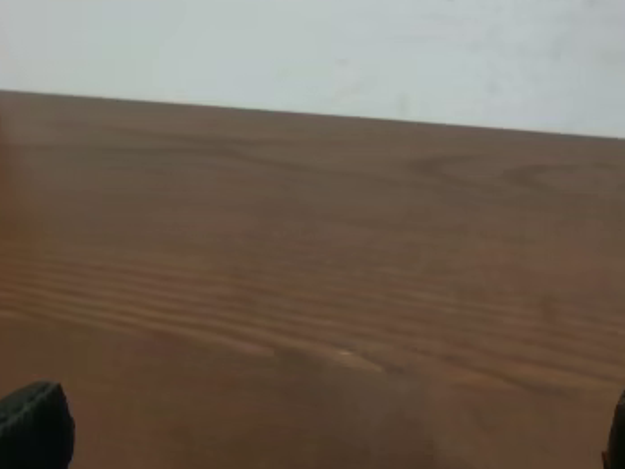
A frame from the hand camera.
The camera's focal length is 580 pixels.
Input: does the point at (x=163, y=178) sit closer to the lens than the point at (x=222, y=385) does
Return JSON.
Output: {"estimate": false}
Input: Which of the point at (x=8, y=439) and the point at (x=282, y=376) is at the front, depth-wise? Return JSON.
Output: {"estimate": "point at (x=8, y=439)"}
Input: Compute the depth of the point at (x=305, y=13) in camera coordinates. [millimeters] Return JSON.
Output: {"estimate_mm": 573}
